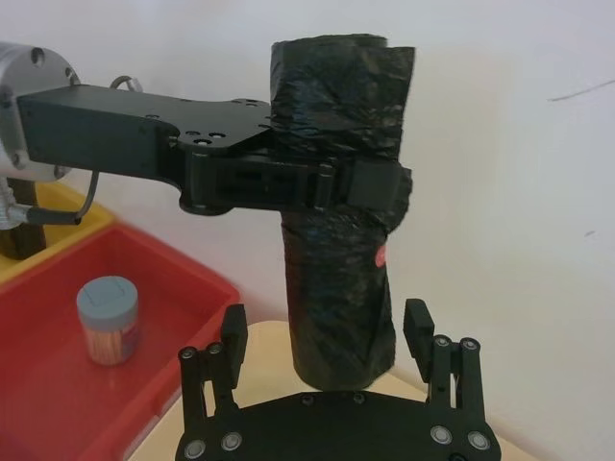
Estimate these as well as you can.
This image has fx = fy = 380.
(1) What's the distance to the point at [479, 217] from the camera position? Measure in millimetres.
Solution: 272 millimetres
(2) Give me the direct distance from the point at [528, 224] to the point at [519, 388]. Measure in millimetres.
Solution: 159 millimetres
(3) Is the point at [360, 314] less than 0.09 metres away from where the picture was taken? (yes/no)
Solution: No
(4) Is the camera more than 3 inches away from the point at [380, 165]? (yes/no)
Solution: Yes
